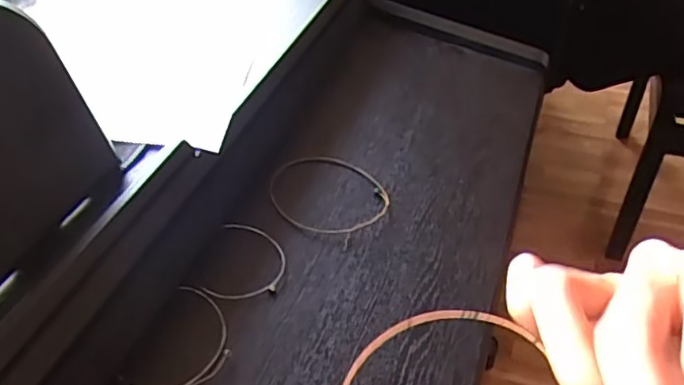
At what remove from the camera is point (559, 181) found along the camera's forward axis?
154.0 cm

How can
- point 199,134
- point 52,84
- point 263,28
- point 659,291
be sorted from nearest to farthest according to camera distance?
point 659,291 < point 52,84 < point 263,28 < point 199,134

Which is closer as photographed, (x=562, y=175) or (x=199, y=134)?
(x=199, y=134)

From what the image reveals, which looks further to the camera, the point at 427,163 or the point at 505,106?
the point at 505,106

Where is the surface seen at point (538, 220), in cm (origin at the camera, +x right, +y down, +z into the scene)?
(47.1, 6.7, 145.3)

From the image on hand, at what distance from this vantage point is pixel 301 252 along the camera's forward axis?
1.375ft

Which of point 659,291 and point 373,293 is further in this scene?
point 373,293

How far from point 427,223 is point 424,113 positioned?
12.7 cm

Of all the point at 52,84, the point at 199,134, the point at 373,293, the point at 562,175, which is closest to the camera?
the point at 52,84

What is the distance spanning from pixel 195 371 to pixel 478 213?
0.242 meters

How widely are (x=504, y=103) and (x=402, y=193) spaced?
0.557ft

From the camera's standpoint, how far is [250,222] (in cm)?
42.7

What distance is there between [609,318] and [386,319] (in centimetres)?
21.0

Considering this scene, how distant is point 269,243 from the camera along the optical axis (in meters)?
0.419

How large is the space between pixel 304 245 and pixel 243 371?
0.341 ft

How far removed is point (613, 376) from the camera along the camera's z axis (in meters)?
0.178

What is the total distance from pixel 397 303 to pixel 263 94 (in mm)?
190

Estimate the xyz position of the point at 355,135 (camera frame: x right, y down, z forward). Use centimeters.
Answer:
(1.1, -4.8, 51.2)

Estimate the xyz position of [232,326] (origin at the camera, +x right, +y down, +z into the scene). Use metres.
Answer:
(-0.068, 0.083, 0.370)

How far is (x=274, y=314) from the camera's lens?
0.382 metres

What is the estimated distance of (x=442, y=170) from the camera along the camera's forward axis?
499mm

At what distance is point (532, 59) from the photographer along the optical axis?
2.079ft

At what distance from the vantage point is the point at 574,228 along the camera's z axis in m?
1.470
